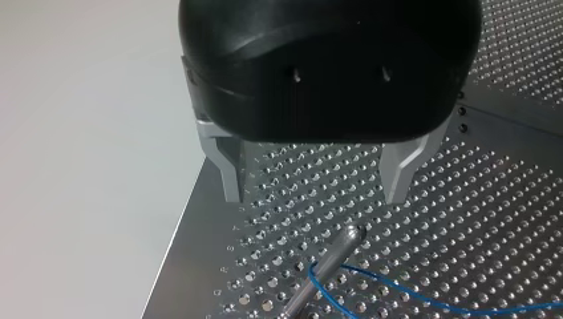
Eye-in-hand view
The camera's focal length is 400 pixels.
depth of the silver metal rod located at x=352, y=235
21 cm

